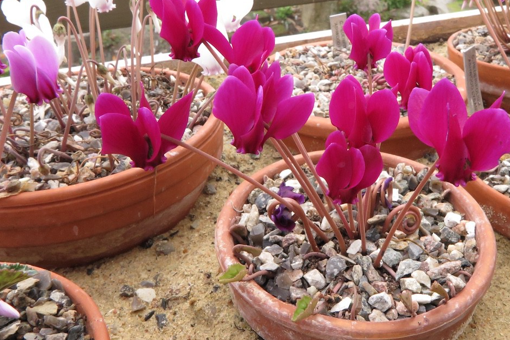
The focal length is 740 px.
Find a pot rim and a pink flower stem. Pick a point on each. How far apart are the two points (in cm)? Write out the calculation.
Pot rim: at (368, 327), depth ≈ 49.3 cm
Pink flower stem: at (313, 192), depth ≈ 53.5 cm
Difference across the image ≈ 9.4 cm
Depth difference = 53.5 - 49.3 = 4.2 cm
Distance = √(difference across the image² + depth difference²) = √(9.4² + 4.2²) = 10.3 cm
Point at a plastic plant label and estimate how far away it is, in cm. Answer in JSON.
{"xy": [472, 81], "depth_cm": 72.2}
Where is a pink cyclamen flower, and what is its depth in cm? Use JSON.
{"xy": [459, 132], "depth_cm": 42.5}
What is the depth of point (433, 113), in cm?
42.9
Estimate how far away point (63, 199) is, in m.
0.589
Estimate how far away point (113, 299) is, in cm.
62.4
